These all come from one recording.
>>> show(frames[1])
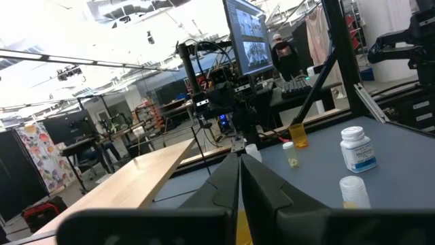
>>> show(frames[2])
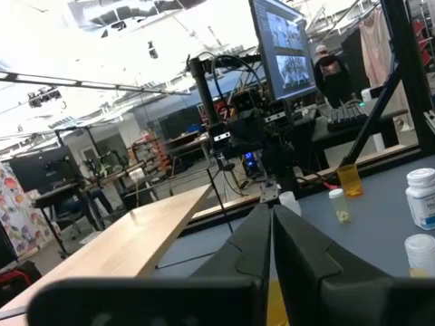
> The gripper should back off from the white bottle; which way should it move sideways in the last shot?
left
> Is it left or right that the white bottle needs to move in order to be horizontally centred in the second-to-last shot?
left
